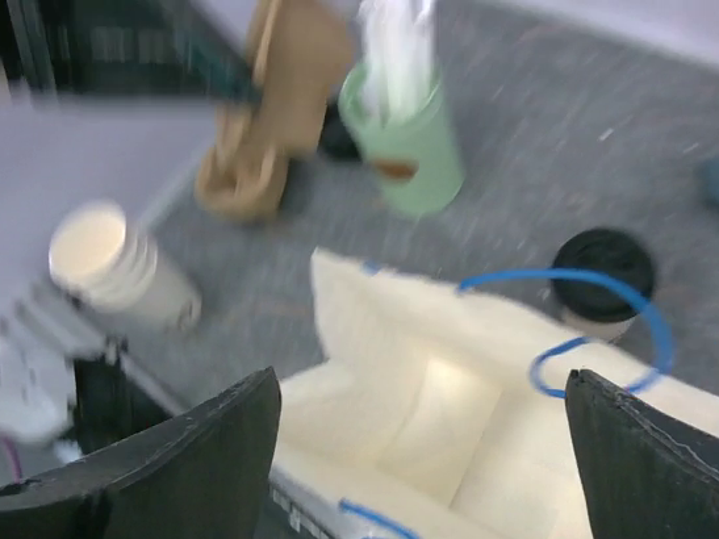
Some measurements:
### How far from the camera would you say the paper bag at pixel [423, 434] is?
22.9in

